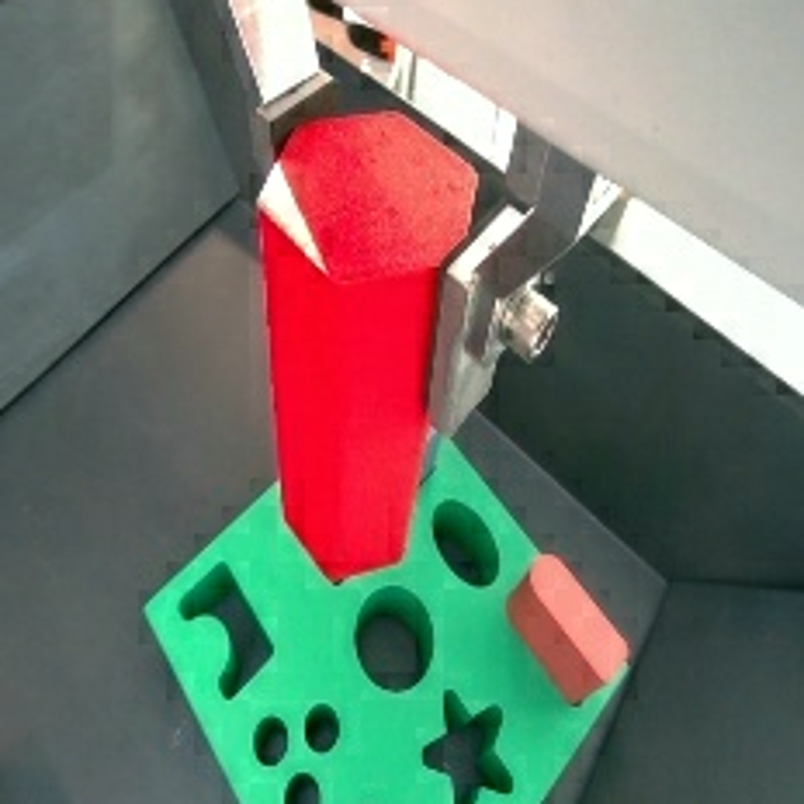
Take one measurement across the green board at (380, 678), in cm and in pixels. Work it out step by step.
True size ~ 19.6 cm
Edges: (229, 774), (504, 600)
Size in pixels = sqrt((504 - 229)**2 + (774 - 600)**2) = 325 px
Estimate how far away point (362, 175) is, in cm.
13.2
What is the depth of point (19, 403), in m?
0.473
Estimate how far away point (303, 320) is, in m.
0.131
